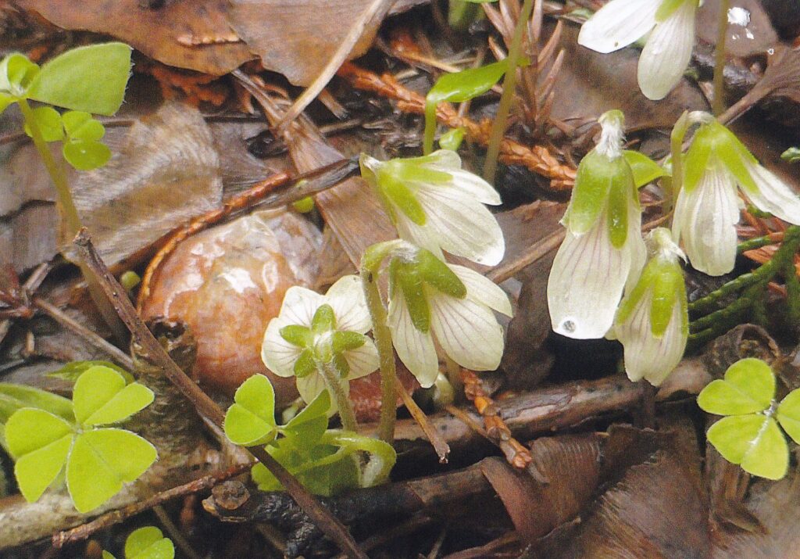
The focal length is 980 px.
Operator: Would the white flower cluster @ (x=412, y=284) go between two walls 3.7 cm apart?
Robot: yes
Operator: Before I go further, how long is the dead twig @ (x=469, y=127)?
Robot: The object referred to as the dead twig @ (x=469, y=127) is roughly 2.4 cm long.
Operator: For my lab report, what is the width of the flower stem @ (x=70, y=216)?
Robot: From the image, the width of the flower stem @ (x=70, y=216) is estimated at 0.1 cm.
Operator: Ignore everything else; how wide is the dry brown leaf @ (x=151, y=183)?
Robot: To fit around the dry brown leaf @ (x=151, y=183), the fingers should spread 1.0 cm.
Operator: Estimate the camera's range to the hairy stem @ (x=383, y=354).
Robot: The hairy stem @ (x=383, y=354) lies at roughly 6.9 cm from the camera.
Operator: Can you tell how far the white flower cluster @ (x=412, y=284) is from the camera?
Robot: The estimated depth of the white flower cluster @ (x=412, y=284) from the camera is 6.4 cm.
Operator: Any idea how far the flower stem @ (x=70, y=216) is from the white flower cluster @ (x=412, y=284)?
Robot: The 3D distance between the flower stem @ (x=70, y=216) and the white flower cluster @ (x=412, y=284) comes to 3.4 cm.
